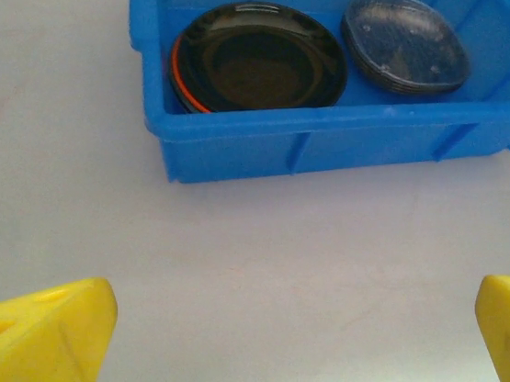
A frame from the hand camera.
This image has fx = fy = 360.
Getting the fingertips onto the black plate located at [256, 56] requires moving 0.034 m to the left, 0.014 m up and 0.277 m forward.
